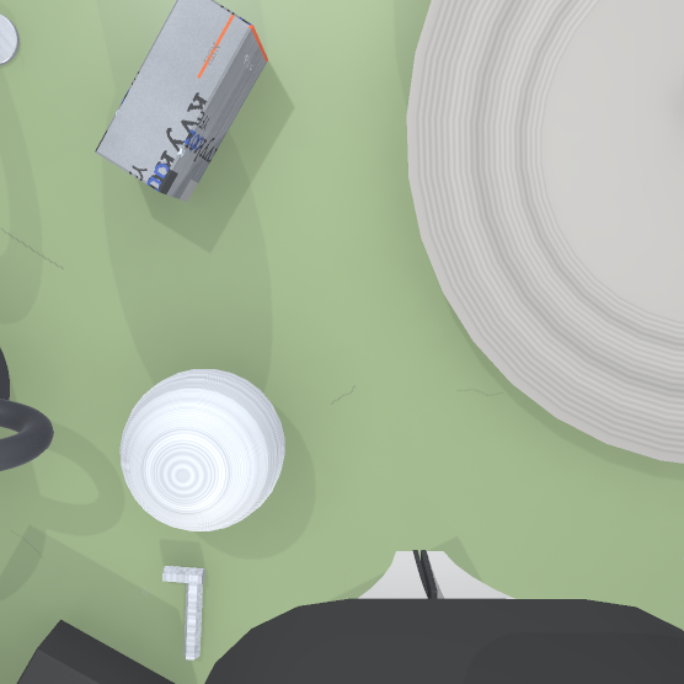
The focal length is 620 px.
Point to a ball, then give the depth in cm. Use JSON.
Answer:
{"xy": [202, 449], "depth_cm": 19.4}

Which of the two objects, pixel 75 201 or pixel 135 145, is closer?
pixel 135 145

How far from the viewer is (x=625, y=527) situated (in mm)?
251

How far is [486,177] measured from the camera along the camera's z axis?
223 mm

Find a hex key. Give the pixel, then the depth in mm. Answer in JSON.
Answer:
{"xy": [191, 604], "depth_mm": 253}

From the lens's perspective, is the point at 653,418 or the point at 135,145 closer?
the point at 135,145

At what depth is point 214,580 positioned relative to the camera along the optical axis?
25.8cm

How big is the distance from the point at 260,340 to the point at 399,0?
0.447 feet

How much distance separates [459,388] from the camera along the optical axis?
24.5 cm

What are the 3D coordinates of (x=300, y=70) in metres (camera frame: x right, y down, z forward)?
(-0.015, -0.101, 0.231)

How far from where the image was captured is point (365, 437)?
249mm

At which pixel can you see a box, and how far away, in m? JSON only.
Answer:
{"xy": [185, 96], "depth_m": 0.198}

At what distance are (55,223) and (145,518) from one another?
0.123 m

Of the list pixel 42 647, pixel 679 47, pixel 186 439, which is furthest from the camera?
pixel 42 647

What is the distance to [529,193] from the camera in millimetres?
228

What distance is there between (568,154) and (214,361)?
155mm

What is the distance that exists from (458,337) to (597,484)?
0.269 ft

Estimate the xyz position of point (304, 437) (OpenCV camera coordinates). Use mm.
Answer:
(-15, 38, 249)

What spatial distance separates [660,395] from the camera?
230mm

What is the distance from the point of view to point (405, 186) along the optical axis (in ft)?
0.772
